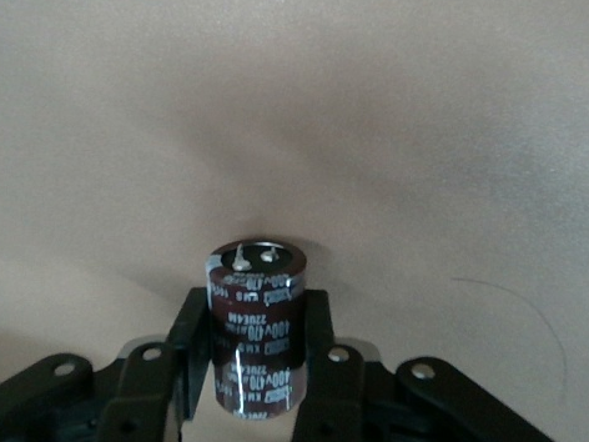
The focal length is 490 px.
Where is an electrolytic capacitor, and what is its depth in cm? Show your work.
Position in the image: (255, 325)
Edges: (256, 239), (256, 418)
Apparent size = 418 - 239 = 179 px
True size ≈ 5.3 cm
Depth = focal length * true size / apparent size = 490 * 5.3 / 179 = 14.5 cm
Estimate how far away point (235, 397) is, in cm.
14.0
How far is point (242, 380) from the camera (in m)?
0.138
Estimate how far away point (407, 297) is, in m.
0.171
